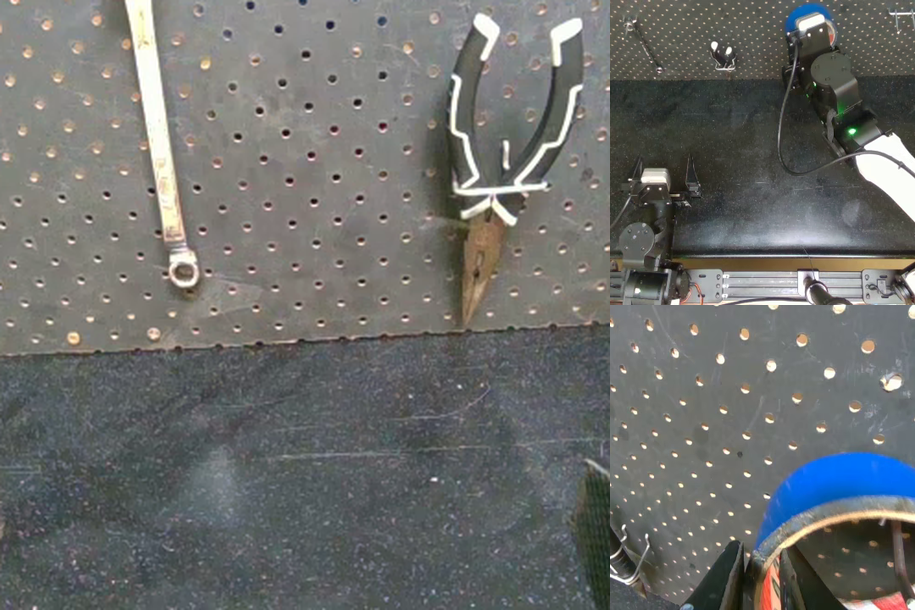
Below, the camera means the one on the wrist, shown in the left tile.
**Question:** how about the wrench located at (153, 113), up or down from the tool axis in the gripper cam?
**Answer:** up

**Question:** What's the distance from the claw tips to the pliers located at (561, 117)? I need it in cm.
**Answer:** 25.0

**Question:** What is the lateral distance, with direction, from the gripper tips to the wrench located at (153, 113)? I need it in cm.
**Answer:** 7.7 to the left

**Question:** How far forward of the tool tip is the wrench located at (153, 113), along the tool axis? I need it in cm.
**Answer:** 24.6

